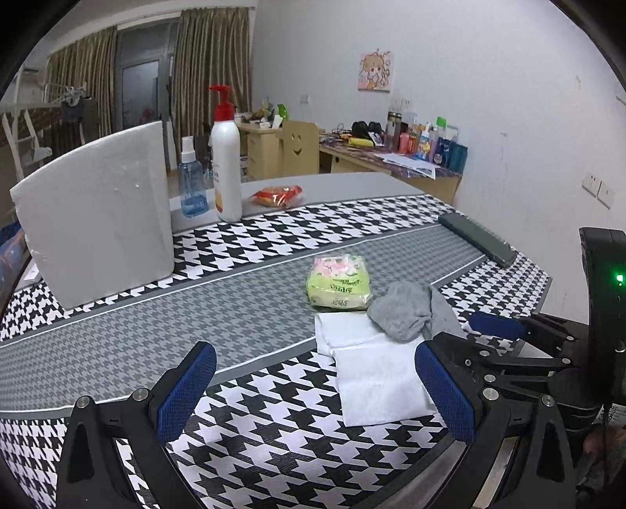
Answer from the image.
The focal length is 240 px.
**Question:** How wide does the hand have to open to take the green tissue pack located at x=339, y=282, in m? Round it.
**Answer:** 0.06

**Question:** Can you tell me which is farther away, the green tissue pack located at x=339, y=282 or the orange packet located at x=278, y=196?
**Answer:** orange packet

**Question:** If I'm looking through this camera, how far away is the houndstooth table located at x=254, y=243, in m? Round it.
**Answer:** 0.30

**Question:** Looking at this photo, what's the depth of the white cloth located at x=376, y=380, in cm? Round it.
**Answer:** 16

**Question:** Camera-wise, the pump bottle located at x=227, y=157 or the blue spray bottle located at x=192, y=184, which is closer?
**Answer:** pump bottle

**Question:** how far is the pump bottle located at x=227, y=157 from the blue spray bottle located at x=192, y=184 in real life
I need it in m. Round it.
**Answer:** 0.09

